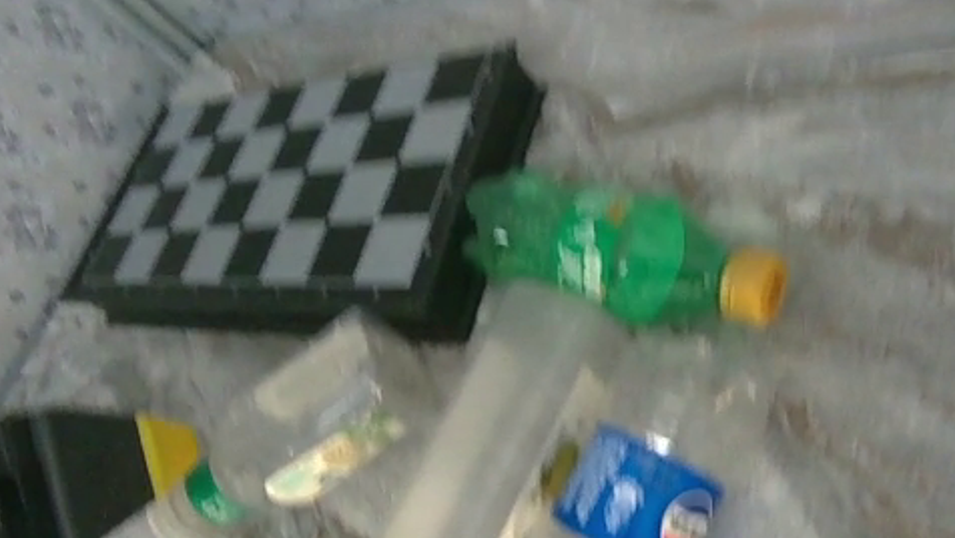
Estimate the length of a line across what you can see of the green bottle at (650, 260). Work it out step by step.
True size ≈ 15.0 cm
Edge pixels: (476, 227), (786, 286)
Apparent size = √((786 - 476)² + (286 - 227)²) = 316 px
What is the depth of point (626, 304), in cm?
34.0
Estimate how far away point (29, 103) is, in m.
0.683
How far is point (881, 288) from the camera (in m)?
0.334
